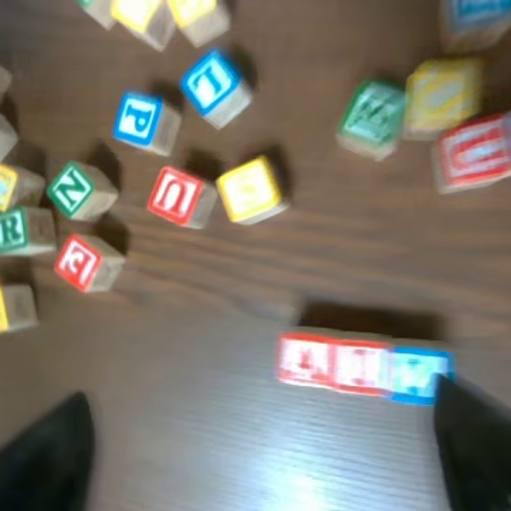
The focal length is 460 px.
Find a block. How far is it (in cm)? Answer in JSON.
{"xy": [185, 196], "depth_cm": 29.2}
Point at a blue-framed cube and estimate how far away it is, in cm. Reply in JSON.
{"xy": [418, 366], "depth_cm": 24.9}
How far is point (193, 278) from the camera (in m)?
0.32
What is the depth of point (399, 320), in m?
0.28
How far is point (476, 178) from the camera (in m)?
0.24
